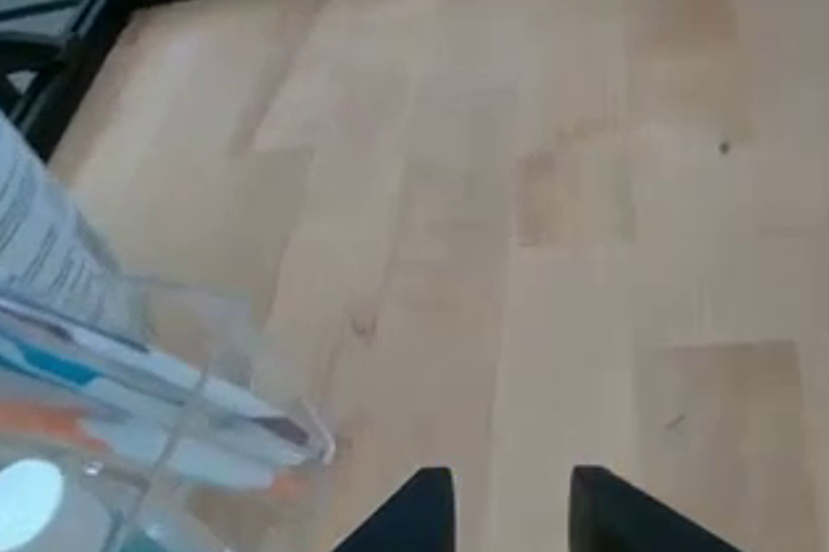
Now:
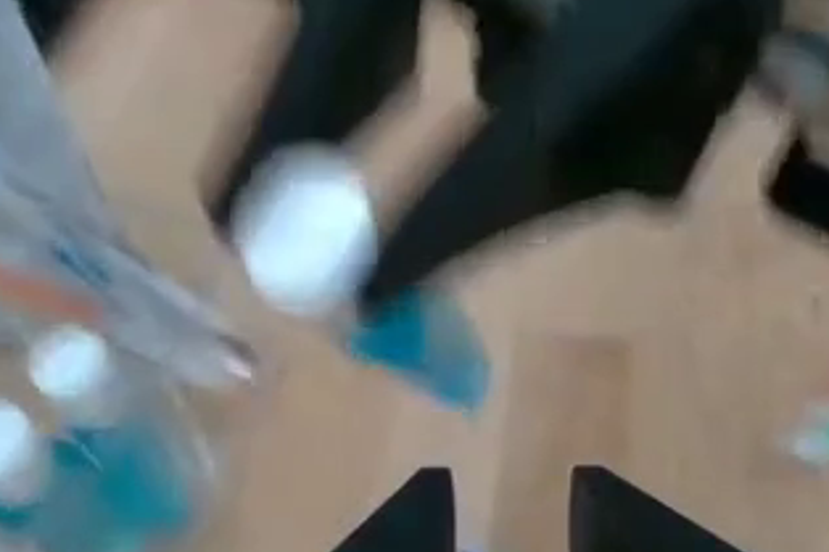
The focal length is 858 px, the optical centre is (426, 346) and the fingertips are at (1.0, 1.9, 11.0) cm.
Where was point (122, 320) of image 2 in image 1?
[111, 424]
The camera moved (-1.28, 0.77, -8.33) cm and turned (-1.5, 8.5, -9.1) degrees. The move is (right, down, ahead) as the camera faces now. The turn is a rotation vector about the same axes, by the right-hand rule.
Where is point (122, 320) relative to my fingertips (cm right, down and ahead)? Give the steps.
Same point in image 1: (111, 424)
Lens distortion: small
Corrected for the turn = (111, 424) rotated by (1.5, -8.5, 9.1) degrees = (-49, 341)
Parallax in x = -49 - 122 = -171 px
Pixels from centre = -49 - 426 = -475 px
Depth = (focal length · move right - pixels from centre · move ahead) / parallax = (858 · (-1.28) - (-475) · (-8.33)) / (-171) = (-1098.24 - 3956.75) / (-171) = -5054.99 / (-171) = 29.6 cm
Right of the camera = (x - centre x) · depth / focal length = (122 - 426) · 29.6 / 858 = -10.5 cm
Down from the camera = (y - centre y) · depth / focal length = (320 - 346) · 29.6 / 858 = -0.9 cm
From the fingertips = (right, down, depth) - fingertips = (-10.5, -0.9, 29.6) - (1.0, 1.9, 11.0) = (-11.5, -2.8, 18.6) cm
Would closing now pinch that exact spot? no
